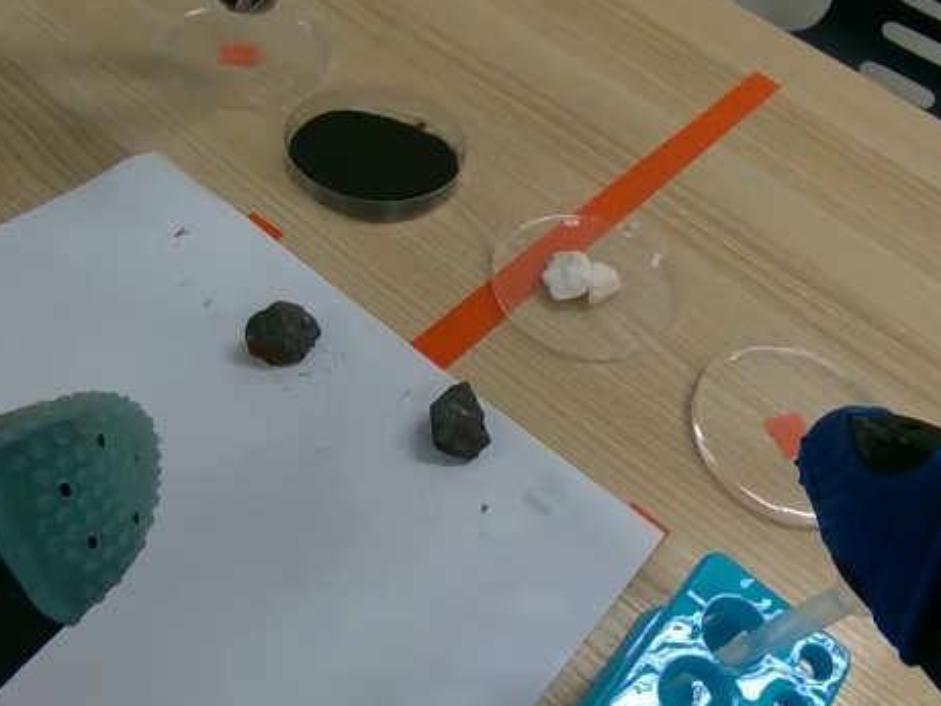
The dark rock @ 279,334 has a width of 2.5 centimetres.
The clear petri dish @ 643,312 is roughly 8.6 centimetres across.
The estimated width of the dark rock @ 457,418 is 1.9 centimetres.
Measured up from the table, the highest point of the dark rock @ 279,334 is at 1.8 centimetres.
